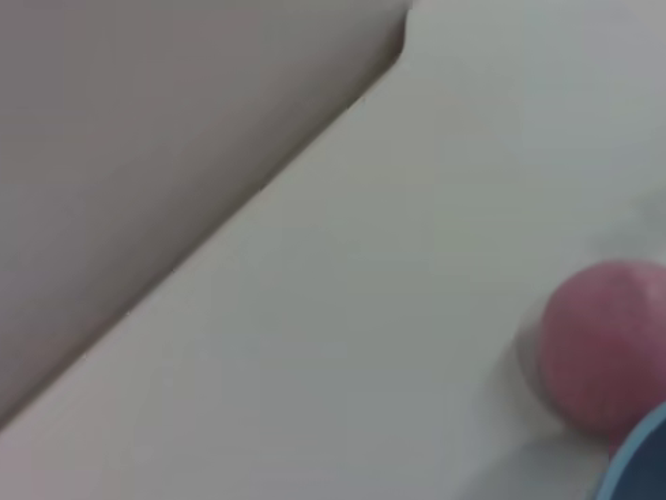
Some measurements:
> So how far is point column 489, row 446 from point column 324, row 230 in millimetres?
Around 121 millimetres, point to point.
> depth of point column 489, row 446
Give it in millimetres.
289 millimetres or so.
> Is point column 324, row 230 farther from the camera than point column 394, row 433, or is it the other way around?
Point column 324, row 230 is further away.
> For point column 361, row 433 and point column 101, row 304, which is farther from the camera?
Point column 101, row 304, by depth.
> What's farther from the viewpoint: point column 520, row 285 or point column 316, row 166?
I think point column 316, row 166.
